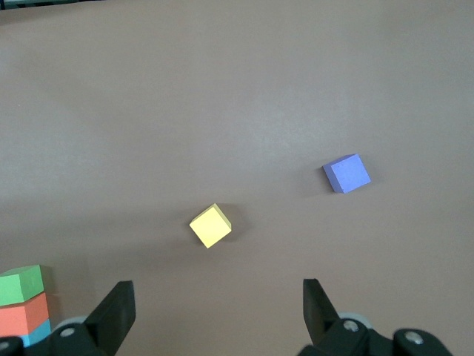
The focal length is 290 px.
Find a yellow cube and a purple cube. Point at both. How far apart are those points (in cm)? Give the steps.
Yellow cube: pixel (211, 225), depth ≈ 56.4 cm
Purple cube: pixel (346, 172), depth ≈ 55.7 cm
Offset in the image plane ≈ 28.3 cm
Depth offset = 56.4 - 55.7 = 0.7 cm
Straight-line distance = √(offset in the image plane² + depth offset²) = √(28.3² + 0.7²) = 28.3 cm
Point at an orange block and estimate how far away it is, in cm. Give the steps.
Pixel: (20, 318)
Edges: (18, 303), (29, 333)
Apparent span = √((29 - 18)² + (333 - 303)²) = 32 px
True span ≈ 6.5 cm
Distance from the camera = focal length × true span / apparent span = 290 × 6.5 / 32 = 58.9 cm
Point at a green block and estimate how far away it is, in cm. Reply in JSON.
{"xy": [20, 283], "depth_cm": 57.5}
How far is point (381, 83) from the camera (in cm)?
60.4
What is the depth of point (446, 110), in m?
0.605
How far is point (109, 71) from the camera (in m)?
0.611
